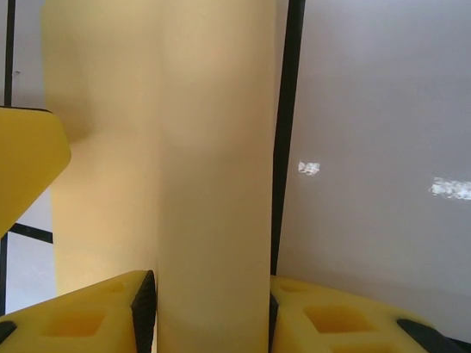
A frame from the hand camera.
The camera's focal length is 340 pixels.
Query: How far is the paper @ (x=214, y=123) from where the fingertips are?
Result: 50 mm
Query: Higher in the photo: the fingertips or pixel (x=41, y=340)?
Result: the fingertips
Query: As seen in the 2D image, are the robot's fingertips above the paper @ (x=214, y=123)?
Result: no
